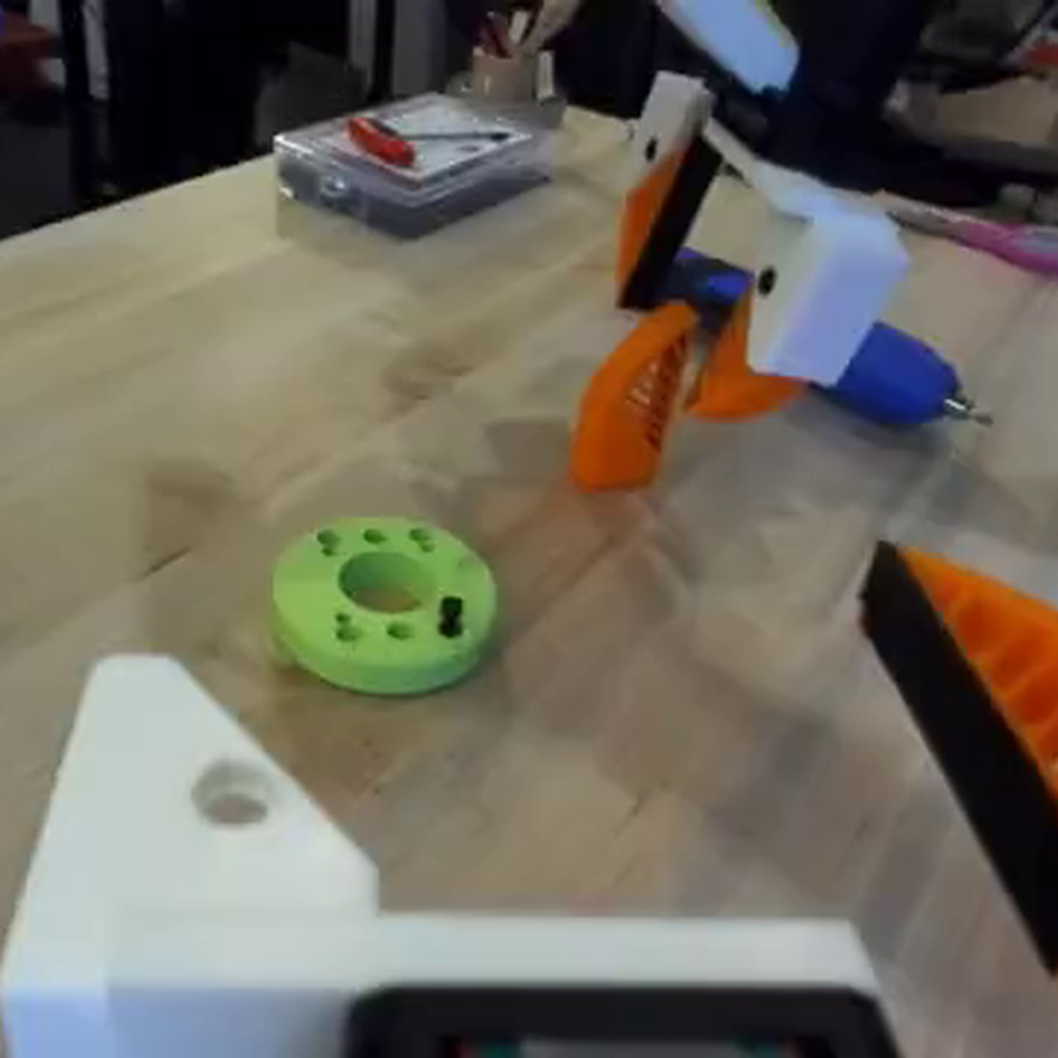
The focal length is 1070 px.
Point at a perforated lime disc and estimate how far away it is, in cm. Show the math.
Pixel: (383, 583)
Endpoints: (274, 605), (495, 605)
Apparent size = 495 - 274 = 221 px
Real size: about 8.5 cm
Depth = focal length * real size / apparent size = 1070 * 8.5 / 221 = 41.2 cm
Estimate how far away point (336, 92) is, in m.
2.298
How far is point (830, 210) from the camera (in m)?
0.364
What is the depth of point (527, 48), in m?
0.934
